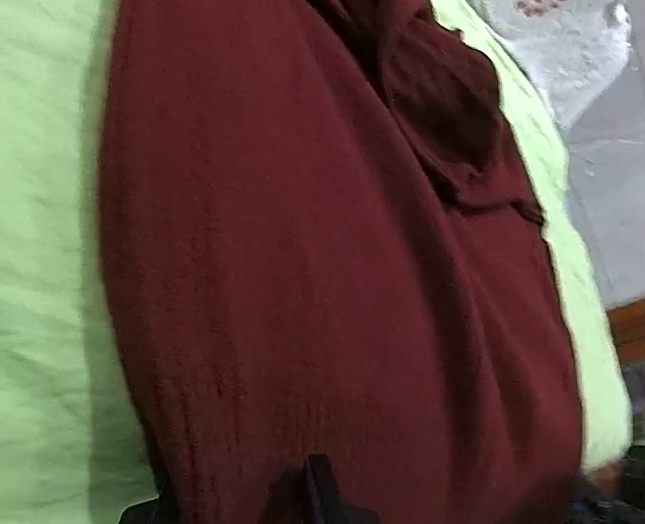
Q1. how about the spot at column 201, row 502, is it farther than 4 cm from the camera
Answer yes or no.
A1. Yes

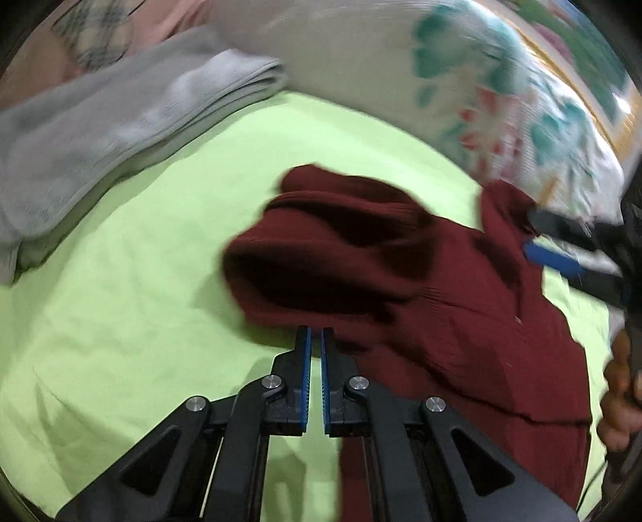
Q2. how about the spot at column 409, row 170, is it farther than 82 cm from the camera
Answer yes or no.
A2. No

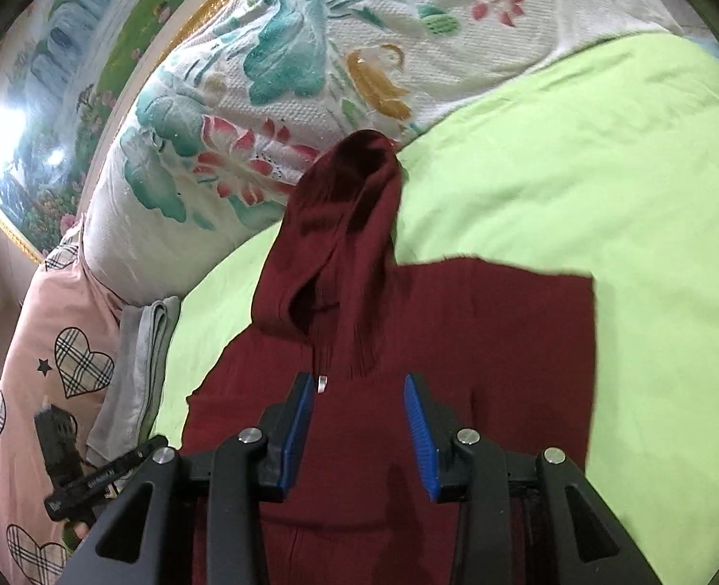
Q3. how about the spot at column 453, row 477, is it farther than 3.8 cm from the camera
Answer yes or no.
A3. Yes

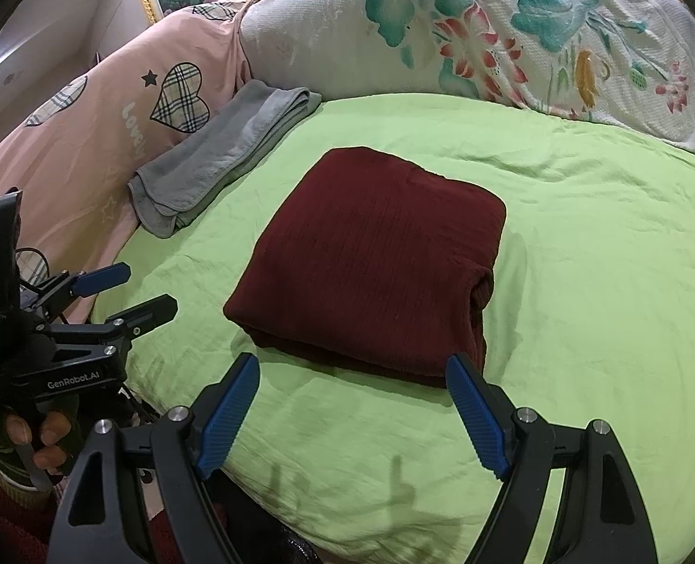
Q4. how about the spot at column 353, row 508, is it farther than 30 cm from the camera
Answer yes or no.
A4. No

